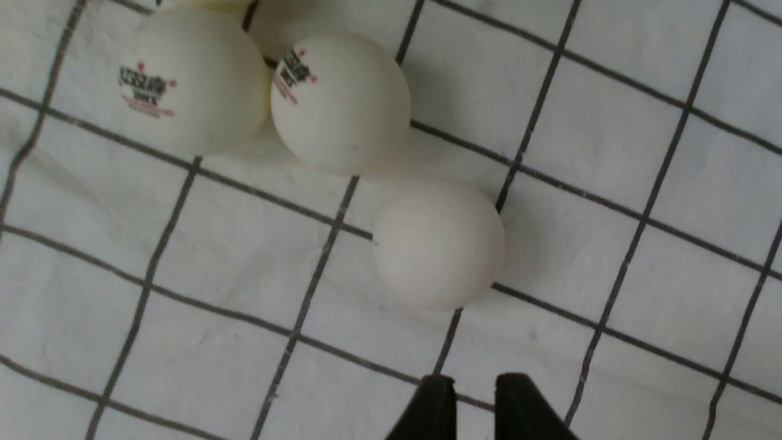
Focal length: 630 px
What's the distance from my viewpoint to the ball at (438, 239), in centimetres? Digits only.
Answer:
17.9
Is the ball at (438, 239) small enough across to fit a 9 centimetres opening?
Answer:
yes
